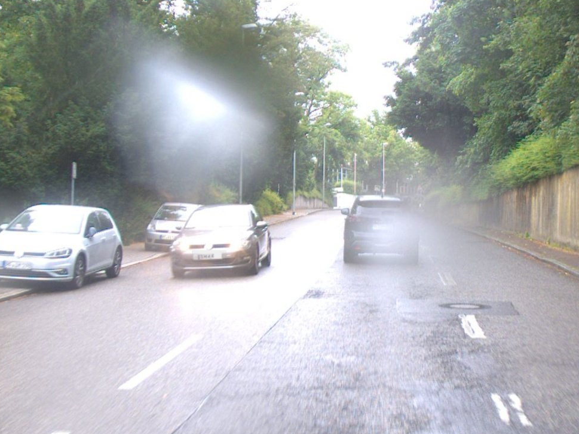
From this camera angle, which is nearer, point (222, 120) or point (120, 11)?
point (120, 11)

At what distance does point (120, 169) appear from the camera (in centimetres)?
3089

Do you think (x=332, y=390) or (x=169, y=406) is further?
(x=332, y=390)

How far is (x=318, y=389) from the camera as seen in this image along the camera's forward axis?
769 cm

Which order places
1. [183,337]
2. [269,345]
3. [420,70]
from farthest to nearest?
[420,70] → [183,337] → [269,345]

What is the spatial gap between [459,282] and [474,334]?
6890mm

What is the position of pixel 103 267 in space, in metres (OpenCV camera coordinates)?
(-3.74, 0.98, 19.95)

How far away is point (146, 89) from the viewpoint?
31939 millimetres

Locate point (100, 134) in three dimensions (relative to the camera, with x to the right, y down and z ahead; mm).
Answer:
(-5572, -2352, 29234)

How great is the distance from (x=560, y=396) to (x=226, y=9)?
4842 cm

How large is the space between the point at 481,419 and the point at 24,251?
41.9 ft

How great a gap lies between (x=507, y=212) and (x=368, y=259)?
2193 centimetres

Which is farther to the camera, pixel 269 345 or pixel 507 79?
pixel 507 79

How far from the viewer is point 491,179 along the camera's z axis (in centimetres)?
4591

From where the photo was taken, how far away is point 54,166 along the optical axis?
30.0m

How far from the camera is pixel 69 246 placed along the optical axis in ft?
59.7

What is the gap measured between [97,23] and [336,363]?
935 inches

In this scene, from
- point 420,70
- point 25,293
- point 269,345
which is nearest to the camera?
point 269,345

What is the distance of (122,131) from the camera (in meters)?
30.6

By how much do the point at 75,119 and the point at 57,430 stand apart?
2308 cm

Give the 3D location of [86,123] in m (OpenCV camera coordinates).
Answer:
(-6.10, -2.69, 29.76)

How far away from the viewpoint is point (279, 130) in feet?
228

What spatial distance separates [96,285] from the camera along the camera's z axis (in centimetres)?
1870
